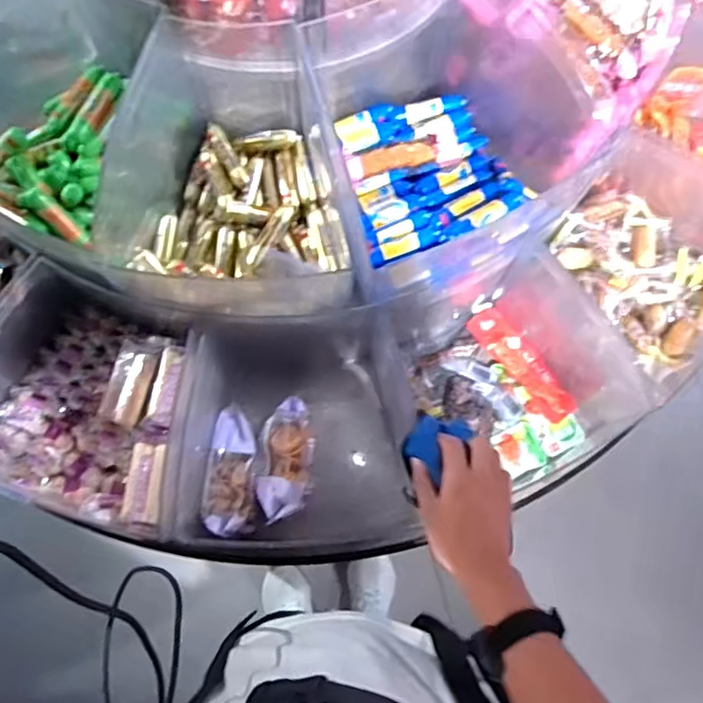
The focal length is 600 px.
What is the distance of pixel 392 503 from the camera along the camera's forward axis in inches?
33.52

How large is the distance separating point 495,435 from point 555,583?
91.4 cm

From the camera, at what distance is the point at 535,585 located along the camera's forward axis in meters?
1.546

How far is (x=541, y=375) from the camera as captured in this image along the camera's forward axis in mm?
856

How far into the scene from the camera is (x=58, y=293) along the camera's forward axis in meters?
0.743

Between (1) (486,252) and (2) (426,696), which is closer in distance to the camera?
(2) (426,696)

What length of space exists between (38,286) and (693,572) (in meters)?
1.596

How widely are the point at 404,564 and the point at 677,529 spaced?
72.1 centimetres

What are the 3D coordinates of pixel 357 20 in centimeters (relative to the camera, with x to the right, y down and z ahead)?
(0.6, -35.2, 64.0)

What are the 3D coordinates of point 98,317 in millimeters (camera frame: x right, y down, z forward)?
(-332, -45, 791)

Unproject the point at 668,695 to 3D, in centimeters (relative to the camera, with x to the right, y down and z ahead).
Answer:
(76.3, 83.0, 145.0)

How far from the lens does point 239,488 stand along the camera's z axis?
756 mm

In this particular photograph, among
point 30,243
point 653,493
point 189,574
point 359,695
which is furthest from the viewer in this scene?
point 653,493

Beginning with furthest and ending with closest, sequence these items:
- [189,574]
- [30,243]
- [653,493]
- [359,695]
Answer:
[653,493]
[189,574]
[30,243]
[359,695]

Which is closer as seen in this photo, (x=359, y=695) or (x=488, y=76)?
(x=359, y=695)

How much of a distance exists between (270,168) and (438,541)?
1.599ft

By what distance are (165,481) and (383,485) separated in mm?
324

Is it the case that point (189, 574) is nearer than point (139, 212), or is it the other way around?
point (139, 212)

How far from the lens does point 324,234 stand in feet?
2.342

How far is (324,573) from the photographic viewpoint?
4.609 feet

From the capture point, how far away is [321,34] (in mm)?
635

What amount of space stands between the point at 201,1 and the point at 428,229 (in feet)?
1.104

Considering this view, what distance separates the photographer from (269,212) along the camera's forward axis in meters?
0.730
